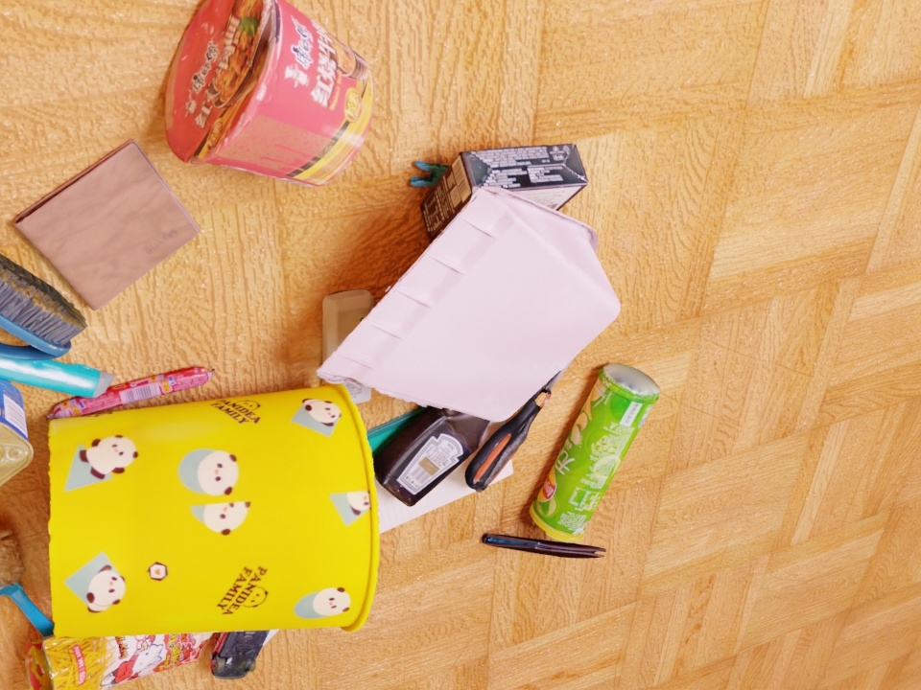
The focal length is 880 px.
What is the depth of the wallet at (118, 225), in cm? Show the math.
Edges: (50, 264), (165, 181)
Physical size parallel to the image plane: about 11.4 cm
Size in pixels = sqrt((165 - 50)^2 + (264 - 181)^2) = 142 px
Distance = focal length * physical size / size in pixels = 880 * 11.4 / 142 = 70.6 cm
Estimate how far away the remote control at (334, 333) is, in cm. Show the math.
Edges: (354, 289), (354, 403)
Physical size parallel to the image plane: about 11.1 cm
Size in pixels = 403 - 289 = 114 px
Distance = focal length * physical size / size in pixels = 880 * 11.1 / 114 = 85.7 cm
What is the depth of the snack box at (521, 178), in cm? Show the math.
Edges: (421, 205), (583, 166)
Physical size parallel to the image plane: about 15.0 cm
Size in pixels = sqrt((583 - 421)^2 + (205 - 166)^2) = 167 px
Distance = focal length * physical size / size in pixels = 880 * 15.0 / 167 = 79.0 cm
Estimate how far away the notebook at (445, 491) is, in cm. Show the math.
Edges: (379, 520), (512, 464)
Physical size parallel to the image plane: about 16.3 cm
Size in pixels = sqrt((512 - 379)^2 + (520 - 464)^2) = 144 px
Distance = focal length * physical size / size in pixels = 880 * 16.3 / 144 = 99.6 cm
